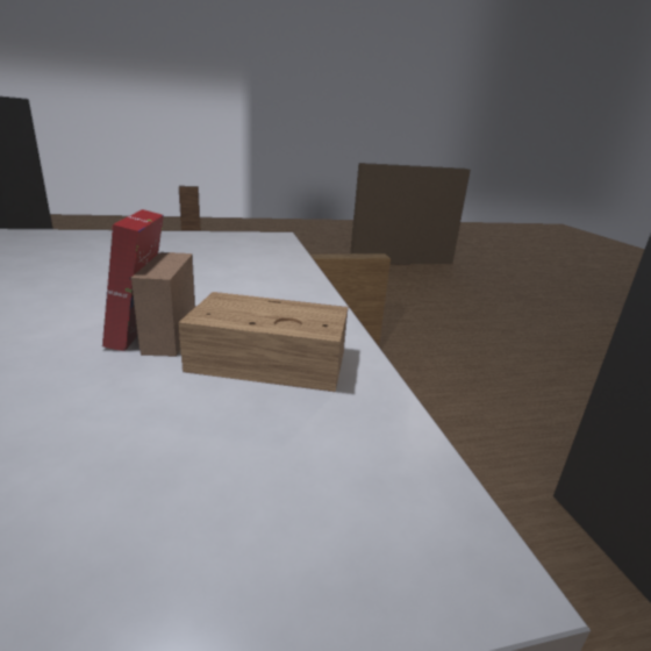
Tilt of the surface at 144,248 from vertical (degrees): 12
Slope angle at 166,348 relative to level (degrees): 90
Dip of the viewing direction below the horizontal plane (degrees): 24
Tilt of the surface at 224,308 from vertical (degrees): 90
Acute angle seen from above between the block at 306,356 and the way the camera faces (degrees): 84
